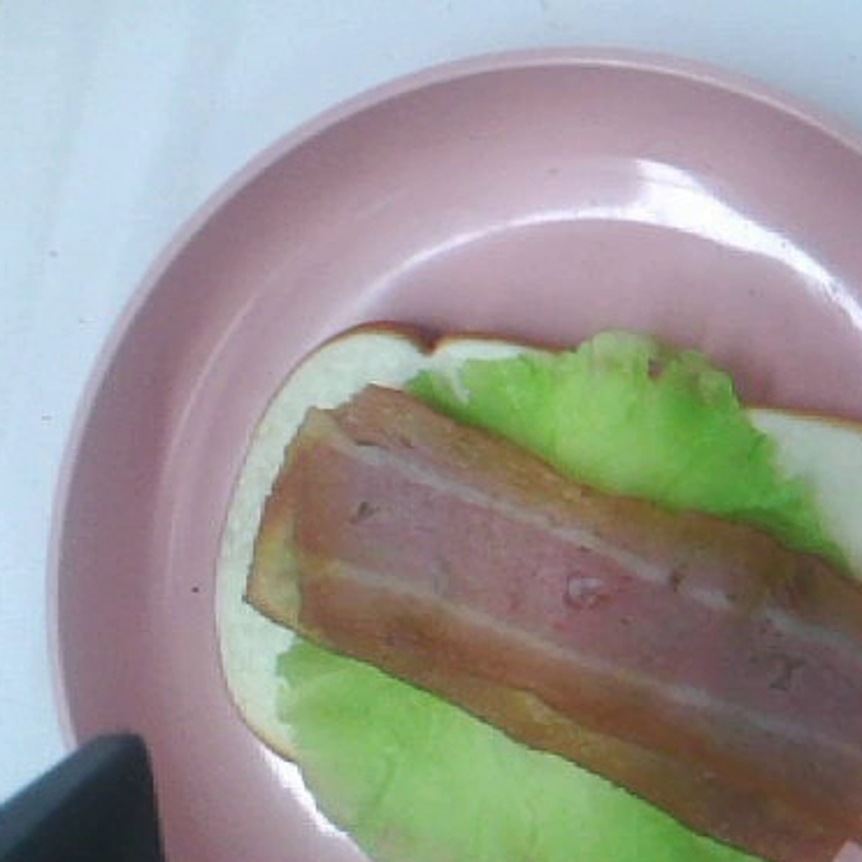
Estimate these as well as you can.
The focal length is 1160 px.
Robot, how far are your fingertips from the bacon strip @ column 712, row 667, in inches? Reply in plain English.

The gap between the jaw tips and the bacon strip @ column 712, row 667 is about 3.8 in.

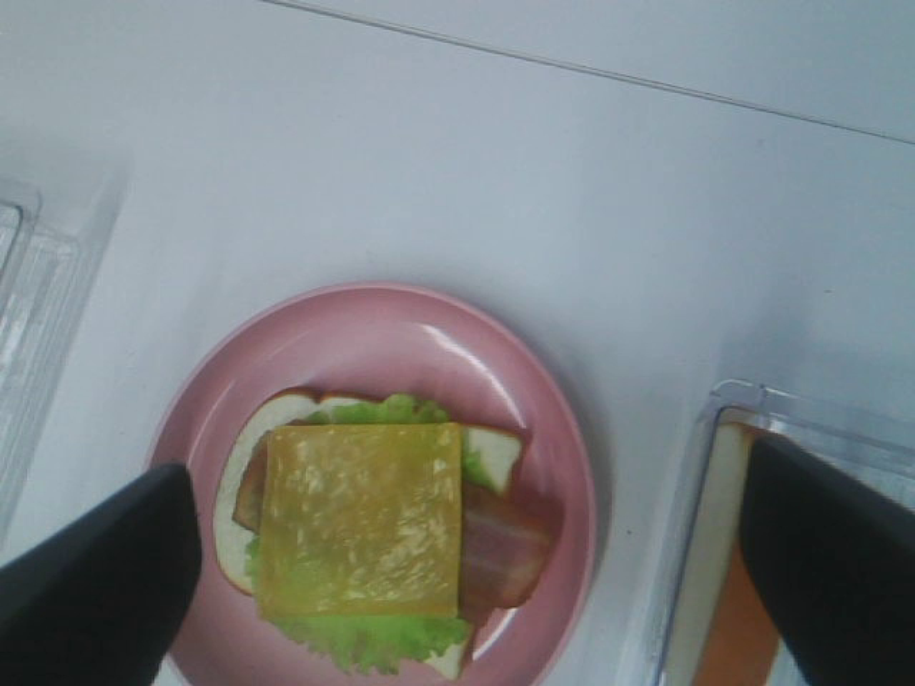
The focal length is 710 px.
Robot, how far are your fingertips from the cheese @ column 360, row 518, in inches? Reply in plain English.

The gap between the jaw tips and the cheese @ column 360, row 518 is about 8.0 in.

